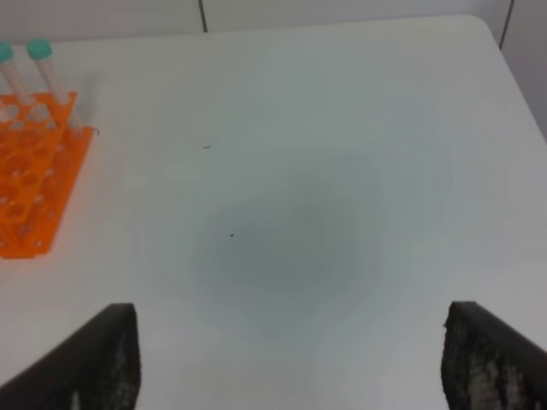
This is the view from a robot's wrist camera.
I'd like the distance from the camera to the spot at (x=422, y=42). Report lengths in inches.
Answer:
26.1in
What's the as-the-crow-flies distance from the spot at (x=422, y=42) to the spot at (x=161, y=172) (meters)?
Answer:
0.371m
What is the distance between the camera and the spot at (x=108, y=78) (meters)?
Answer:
0.641m
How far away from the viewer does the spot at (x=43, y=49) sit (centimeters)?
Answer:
48.0cm
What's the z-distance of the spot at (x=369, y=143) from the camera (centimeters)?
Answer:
54.3cm
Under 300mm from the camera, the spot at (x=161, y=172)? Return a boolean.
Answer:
false
